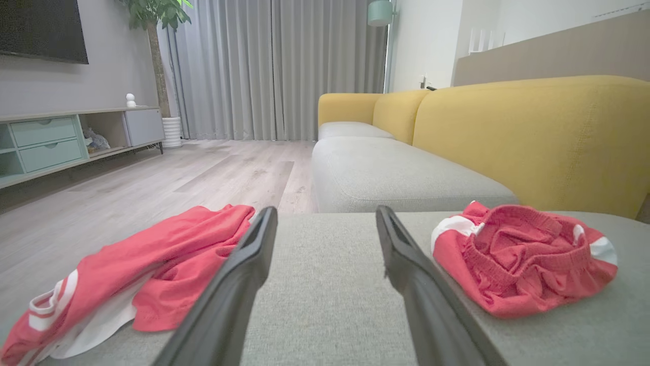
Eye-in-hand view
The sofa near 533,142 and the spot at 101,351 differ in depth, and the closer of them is the spot at 101,351.
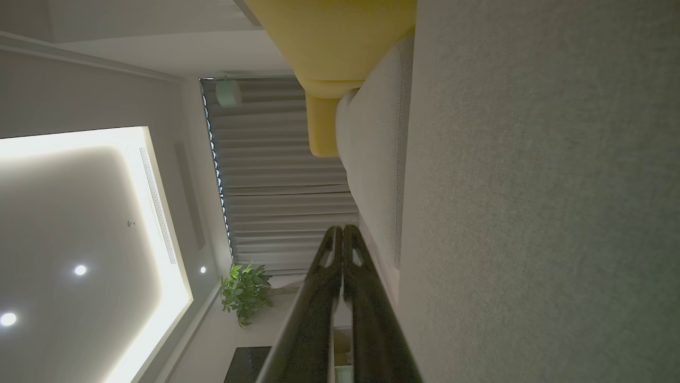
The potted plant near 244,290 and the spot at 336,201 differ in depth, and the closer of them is the potted plant near 244,290.
